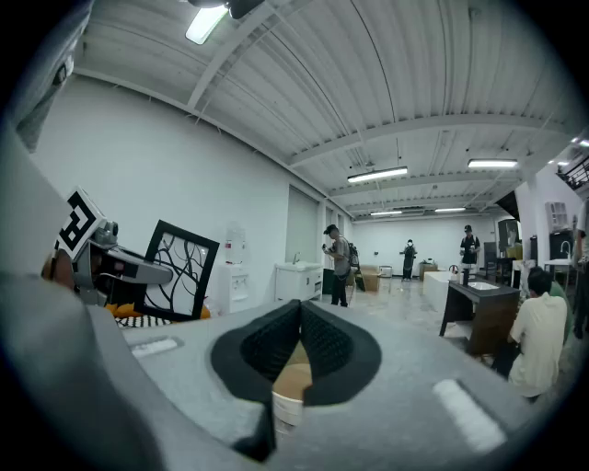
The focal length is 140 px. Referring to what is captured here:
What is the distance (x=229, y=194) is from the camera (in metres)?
1.861

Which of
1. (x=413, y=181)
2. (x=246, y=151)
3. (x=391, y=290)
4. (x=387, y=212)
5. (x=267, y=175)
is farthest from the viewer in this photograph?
(x=387, y=212)

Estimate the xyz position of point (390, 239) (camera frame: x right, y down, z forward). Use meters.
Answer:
(3.633, 0.381, 4.900)

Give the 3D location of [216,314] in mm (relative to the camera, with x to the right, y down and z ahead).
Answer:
(-939, 969, 1323)

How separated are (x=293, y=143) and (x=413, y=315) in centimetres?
375.3

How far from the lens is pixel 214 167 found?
1.670 metres

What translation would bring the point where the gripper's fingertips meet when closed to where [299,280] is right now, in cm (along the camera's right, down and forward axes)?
(2.6, 79.6, 216.7)

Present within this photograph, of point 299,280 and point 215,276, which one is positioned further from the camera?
point 299,280

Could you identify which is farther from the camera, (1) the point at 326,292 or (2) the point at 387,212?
(2) the point at 387,212

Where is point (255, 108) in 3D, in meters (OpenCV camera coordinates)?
(-0.594, -1.684, 1.510)

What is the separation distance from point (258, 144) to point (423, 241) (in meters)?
6.175

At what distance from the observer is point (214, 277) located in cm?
163.3

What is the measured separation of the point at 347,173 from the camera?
3139 mm

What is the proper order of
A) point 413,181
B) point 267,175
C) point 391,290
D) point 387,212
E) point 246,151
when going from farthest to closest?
1. point 387,212
2. point 391,290
3. point 413,181
4. point 267,175
5. point 246,151

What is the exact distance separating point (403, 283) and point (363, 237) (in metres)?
2.347

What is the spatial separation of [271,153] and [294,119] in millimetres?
717

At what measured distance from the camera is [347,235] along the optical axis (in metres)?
5.214

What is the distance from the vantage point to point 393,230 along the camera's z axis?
16.044ft

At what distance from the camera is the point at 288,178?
2.922 meters

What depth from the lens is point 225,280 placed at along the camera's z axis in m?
1.563

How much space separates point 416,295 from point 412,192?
3.053m

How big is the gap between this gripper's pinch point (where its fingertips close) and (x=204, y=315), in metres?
1.334

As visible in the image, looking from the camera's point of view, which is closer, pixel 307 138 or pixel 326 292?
pixel 307 138

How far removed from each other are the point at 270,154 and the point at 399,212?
16.143 ft

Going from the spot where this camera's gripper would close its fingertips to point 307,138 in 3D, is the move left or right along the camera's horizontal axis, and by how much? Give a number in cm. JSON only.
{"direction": "right", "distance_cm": 16.6}

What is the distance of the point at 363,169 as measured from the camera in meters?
2.886

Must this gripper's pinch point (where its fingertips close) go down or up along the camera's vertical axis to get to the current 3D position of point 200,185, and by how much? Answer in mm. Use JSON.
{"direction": "up", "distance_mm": 625}
